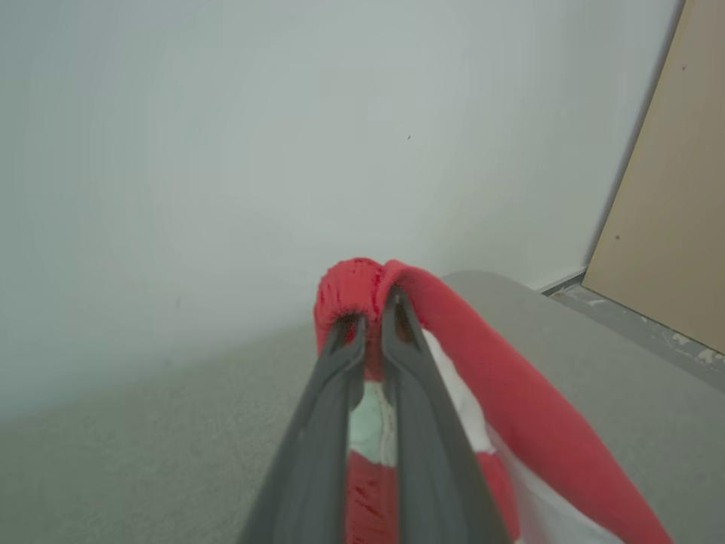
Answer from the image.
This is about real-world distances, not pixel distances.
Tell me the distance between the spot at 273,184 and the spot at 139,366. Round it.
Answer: That's roughly 32 centimeters.
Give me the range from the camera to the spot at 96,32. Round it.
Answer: The spot at 96,32 sits about 36 centimeters away.
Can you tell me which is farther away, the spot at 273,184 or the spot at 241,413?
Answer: Looks like the spot at 273,184.
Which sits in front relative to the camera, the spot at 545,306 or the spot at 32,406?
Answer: The closer one is the spot at 32,406.
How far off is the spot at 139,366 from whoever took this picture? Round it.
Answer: About 51 centimeters from the camera.
